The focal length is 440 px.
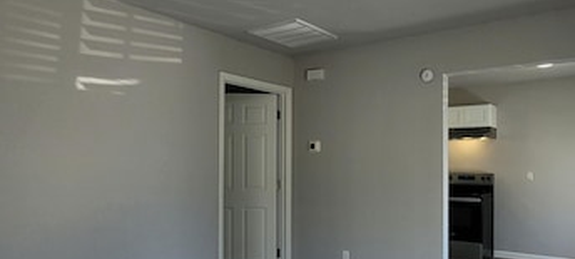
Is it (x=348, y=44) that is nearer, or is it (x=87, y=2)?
(x=87, y=2)

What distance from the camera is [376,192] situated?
3881 millimetres

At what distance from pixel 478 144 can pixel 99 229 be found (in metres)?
4.49

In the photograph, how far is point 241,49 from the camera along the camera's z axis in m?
4.09

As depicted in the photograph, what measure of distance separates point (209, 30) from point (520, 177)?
13.2ft

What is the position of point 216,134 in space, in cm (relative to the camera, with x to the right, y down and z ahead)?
(-57, 5, 388)

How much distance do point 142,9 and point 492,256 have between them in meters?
4.72

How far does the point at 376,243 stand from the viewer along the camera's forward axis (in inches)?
152

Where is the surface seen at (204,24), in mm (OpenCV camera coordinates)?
(-613, -815, 3668)

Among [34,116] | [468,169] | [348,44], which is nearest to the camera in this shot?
[34,116]

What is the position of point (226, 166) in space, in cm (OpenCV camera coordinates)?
(-60, 39, 475)

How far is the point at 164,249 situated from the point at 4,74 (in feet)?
5.01

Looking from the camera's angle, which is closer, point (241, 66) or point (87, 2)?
point (87, 2)

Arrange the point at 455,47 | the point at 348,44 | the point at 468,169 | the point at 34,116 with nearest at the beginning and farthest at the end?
the point at 34,116 → the point at 455,47 → the point at 348,44 → the point at 468,169

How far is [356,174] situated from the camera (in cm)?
403

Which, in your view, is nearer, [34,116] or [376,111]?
[34,116]

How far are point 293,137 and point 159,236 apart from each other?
65.5 inches

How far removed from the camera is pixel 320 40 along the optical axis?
12.9 ft

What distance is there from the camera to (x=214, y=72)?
3.89m

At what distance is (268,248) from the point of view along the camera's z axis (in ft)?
14.8

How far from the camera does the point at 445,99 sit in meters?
3.51

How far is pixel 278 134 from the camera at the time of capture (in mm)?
4552

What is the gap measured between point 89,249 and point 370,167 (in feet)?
7.36
